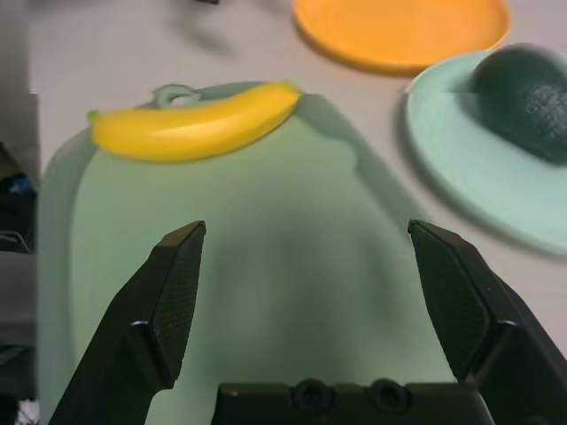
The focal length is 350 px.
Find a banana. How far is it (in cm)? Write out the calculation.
Location: (193, 133)
Opposite edges: (99, 145), (292, 110)
Size in pixels = √((292 − 99)² + (145 − 110)²) = 196 px
Real size ≈ 13.7 cm
Depth = focal length × real size ÷ size in pixels = 350 × 13.7 ÷ 196 = 24.5 cm
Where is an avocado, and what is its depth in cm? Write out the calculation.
Location: (518, 83)
Opposite edges: (518, 44), (518, 146)
Size in pixels = 146 − 44 = 102 px
Real size ≈ 6.5 cm
Depth = focal length × real size ÷ size in pixels = 350 × 6.5 ÷ 102 = 22.3 cm
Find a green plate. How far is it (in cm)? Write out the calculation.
Location: (512, 190)
Opposite edges: (428, 69), (554, 254)
Size in pixels = √((554 − 428)² + (254 − 69)²) = 224 px
Real size ≈ 14.9 cm
Depth = focal length × real size ÷ size in pixels = 350 × 14.9 ÷ 224 = 23.3 cm
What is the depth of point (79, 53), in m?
0.321
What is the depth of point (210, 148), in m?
0.235
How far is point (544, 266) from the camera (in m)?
0.190
